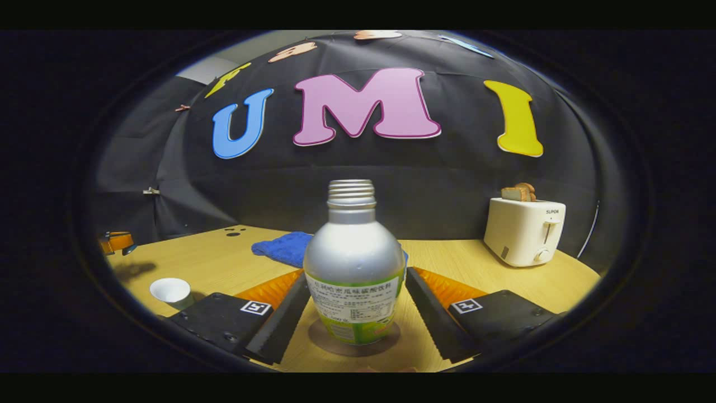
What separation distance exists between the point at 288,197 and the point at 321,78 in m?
0.41

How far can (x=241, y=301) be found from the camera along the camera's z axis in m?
0.07

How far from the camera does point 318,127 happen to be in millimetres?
407

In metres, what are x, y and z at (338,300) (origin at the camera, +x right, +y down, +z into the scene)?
(-0.013, 0.067, 0.097)

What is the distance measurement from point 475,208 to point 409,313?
1.167ft

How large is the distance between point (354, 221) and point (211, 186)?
26.86 inches

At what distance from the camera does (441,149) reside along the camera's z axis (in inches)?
14.46

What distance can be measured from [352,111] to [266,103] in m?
0.29

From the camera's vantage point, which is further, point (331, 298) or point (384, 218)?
point (384, 218)

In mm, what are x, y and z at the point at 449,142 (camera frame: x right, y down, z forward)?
(214, -172, 357)

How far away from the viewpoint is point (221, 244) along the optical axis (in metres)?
0.42

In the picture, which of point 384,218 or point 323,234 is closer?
point 323,234

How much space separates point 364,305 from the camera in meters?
0.10

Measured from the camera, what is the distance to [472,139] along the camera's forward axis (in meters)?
0.34

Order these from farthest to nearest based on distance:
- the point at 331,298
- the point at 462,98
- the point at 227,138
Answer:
the point at 227,138 → the point at 462,98 → the point at 331,298

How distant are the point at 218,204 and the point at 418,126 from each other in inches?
28.52

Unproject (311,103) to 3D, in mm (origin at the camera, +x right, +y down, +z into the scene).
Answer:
(-126, -312, 389)

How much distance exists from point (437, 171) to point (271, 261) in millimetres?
454

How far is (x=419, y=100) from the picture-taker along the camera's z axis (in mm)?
337

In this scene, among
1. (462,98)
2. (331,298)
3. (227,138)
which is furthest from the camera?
(227,138)

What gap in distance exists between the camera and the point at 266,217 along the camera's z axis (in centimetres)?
53.9

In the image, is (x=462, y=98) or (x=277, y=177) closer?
(x=462, y=98)

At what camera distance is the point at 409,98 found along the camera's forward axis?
0.34 m
